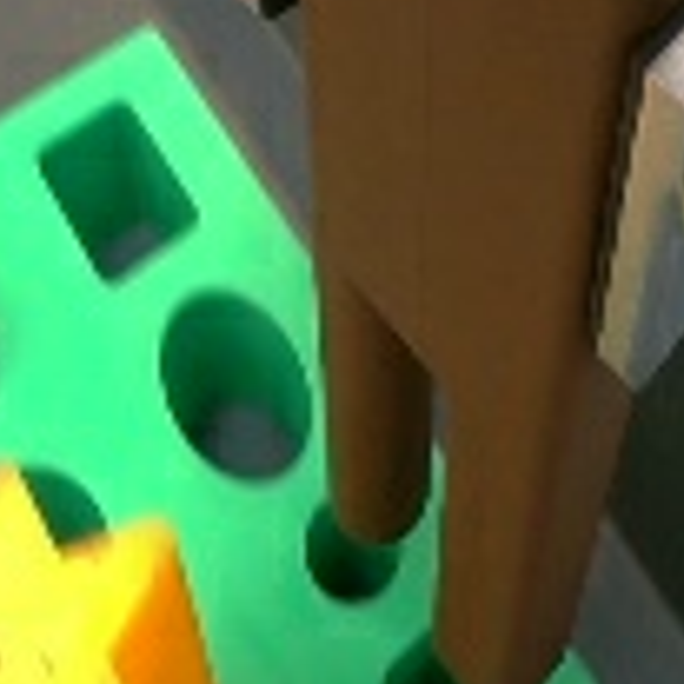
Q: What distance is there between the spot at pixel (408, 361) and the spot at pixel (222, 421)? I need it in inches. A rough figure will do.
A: roughly 7 inches
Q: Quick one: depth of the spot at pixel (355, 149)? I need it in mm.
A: roughly 159 millimetres
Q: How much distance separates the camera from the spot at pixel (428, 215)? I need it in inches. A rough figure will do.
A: roughly 6 inches
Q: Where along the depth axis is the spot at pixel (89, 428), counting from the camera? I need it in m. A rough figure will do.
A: roughly 0.30 metres
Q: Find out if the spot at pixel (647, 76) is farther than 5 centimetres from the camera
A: yes
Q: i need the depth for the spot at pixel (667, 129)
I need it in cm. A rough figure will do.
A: roughly 11 centimetres
